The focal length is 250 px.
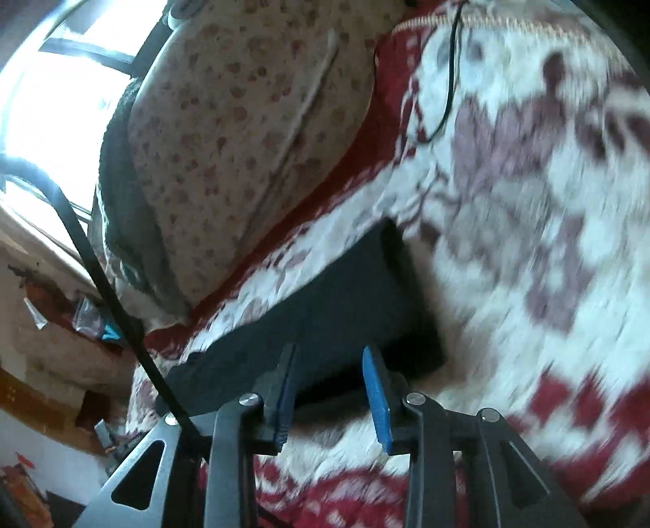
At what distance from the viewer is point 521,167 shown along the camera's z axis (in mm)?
95

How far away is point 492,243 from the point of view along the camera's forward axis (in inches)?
5.43

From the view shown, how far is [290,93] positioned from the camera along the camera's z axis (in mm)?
342

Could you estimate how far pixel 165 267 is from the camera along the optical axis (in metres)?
0.64

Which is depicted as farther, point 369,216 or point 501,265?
point 369,216

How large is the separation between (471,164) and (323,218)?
0.22 metres

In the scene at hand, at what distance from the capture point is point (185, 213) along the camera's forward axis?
1.779 feet

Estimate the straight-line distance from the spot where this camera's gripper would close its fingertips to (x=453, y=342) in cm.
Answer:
7.8

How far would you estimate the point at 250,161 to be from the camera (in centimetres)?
42.6

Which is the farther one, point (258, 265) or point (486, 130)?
point (258, 265)

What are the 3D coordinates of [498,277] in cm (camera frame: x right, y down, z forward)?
(10.8, -0.5, 12.9)

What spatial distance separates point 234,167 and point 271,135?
0.11m

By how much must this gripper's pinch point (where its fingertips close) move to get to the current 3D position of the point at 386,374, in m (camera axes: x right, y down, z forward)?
(0.023, -0.002, -0.039)

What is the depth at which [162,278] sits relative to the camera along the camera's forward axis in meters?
0.64

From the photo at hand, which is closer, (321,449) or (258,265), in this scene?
(321,449)

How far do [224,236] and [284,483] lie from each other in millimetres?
499

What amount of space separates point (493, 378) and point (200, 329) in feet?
2.05

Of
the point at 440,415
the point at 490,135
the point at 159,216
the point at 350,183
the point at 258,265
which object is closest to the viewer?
the point at 440,415

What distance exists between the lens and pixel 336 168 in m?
0.40

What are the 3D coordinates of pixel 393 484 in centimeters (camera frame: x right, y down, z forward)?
(4.2, 12.3, 11.2)

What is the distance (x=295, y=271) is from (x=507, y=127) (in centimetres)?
26.6

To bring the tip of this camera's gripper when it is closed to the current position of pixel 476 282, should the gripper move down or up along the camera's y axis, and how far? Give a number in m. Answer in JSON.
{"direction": "up", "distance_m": 0.038}

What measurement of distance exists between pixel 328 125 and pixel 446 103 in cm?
25.1

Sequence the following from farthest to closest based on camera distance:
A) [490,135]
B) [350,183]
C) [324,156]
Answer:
[324,156] → [350,183] → [490,135]

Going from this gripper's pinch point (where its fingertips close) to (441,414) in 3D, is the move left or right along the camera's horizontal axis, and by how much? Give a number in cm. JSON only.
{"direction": "right", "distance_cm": 3.6}

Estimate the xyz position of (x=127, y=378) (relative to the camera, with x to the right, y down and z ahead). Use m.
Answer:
(-1.364, 0.646, 1.218)

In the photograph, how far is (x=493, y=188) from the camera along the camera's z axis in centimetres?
13.0
